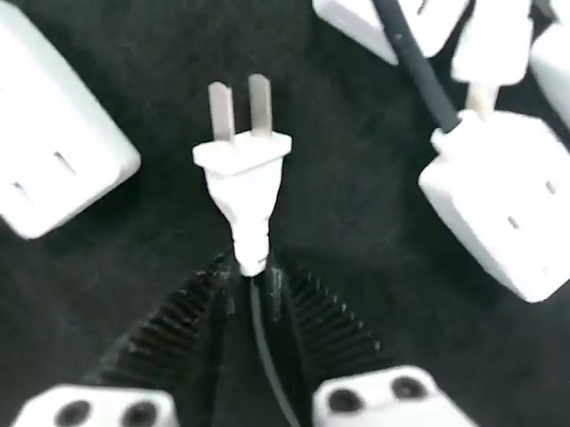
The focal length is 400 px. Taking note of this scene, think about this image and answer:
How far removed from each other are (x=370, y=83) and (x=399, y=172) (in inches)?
1.06

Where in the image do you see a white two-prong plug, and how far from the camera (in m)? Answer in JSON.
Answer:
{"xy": [242, 170], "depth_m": 0.101}

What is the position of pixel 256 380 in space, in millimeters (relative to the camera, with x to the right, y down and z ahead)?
(-8, 59, 139)

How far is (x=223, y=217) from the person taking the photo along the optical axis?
120mm

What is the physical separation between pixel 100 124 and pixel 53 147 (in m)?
0.012

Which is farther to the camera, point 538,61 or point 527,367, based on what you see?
point 527,367

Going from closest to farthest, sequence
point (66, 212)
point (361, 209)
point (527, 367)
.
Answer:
point (66, 212)
point (361, 209)
point (527, 367)

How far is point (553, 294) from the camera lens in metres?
0.134

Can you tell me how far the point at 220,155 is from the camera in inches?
4.04

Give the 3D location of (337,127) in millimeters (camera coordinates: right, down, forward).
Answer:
(16, -23, 114)

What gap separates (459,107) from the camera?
11.7cm

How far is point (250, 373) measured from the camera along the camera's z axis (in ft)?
0.451

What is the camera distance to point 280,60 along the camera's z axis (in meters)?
0.109

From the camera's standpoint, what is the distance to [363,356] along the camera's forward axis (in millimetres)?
87

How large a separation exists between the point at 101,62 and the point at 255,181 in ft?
0.167

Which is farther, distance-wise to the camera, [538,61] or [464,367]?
[464,367]

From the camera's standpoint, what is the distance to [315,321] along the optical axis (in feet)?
0.321

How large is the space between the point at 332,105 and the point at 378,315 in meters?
0.069
